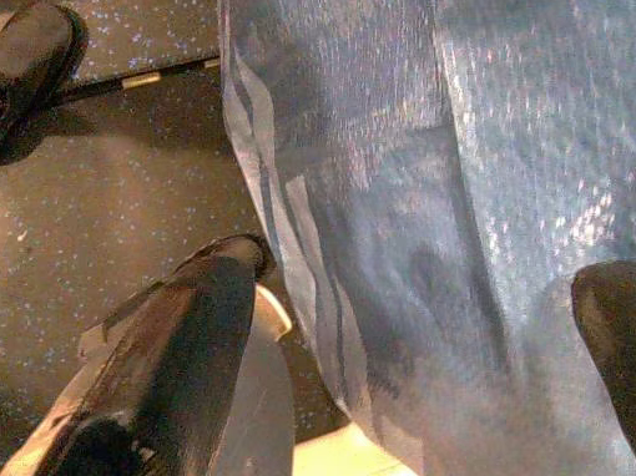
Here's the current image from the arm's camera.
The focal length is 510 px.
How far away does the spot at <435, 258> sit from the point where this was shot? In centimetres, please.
It's 15.8cm away.

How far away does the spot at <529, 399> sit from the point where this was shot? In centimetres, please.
It's 13.2cm away.

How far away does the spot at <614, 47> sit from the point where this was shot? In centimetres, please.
It's 9.3cm away.

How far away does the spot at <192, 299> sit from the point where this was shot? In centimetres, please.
It's 7.7cm away.

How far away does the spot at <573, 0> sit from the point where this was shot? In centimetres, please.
It's 9.7cm away.

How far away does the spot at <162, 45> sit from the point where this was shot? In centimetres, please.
It's 59.0cm away.

